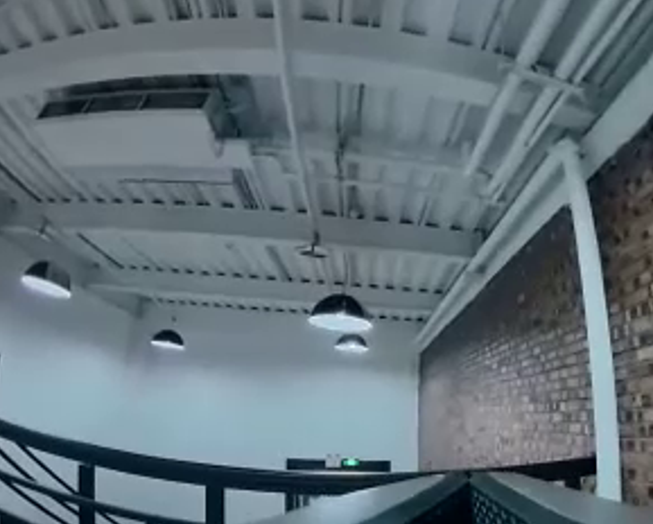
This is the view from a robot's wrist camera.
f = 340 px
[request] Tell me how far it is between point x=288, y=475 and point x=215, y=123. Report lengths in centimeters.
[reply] Approximately 193.1 centimeters
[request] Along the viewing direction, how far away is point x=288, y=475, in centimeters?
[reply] Approximately 113.1 centimeters
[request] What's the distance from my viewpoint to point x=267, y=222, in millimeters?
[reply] Approximately 3428 millimeters
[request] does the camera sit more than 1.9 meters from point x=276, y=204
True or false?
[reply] True
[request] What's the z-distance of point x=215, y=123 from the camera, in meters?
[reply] Approximately 2.154 meters
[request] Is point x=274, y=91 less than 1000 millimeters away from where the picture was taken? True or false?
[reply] False
